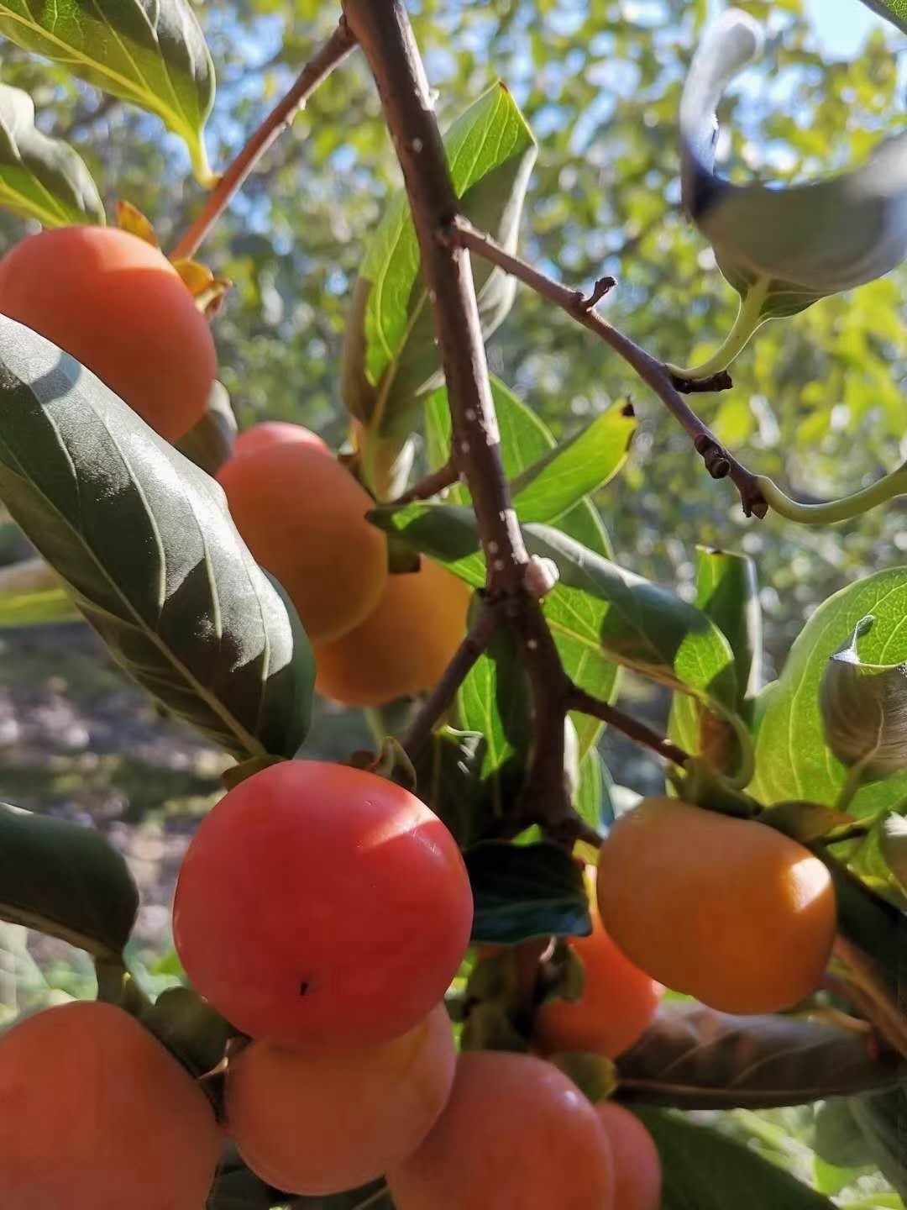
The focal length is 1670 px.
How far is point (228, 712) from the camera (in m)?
0.413
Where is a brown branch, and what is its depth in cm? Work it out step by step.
Location: (620, 346)
Edges: (455, 216), (767, 506)
Apparent size = √((767 − 455)² + (506 − 216)²) = 426 px
Physical size ≈ 10.7 cm
Depth = focal length × physical size ÷ apparent size = 1670 × 10.7 ÷ 426 = 41.9 cm
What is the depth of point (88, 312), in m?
0.442
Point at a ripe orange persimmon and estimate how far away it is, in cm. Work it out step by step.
Location: (323, 907)
Edges: (180, 872), (469, 940)
Apparent size = √((469 − 180)² + (940 − 872)²) = 297 px
Physical size ≈ 6.4 cm
Depth = focal length × physical size ÷ apparent size = 1670 × 6.4 ÷ 297 = 36.0 cm
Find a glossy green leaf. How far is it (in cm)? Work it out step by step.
Location: (588, 605)
Edges: (385, 507), (733, 678)
Apparent size = √((733 − 385)² + (678 − 507)²) = 388 px
Physical size ≈ 11.0 cm
Depth = focal length × physical size ÷ apparent size = 1670 × 11.0 ÷ 388 = 47.3 cm
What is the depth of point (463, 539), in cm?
46.8
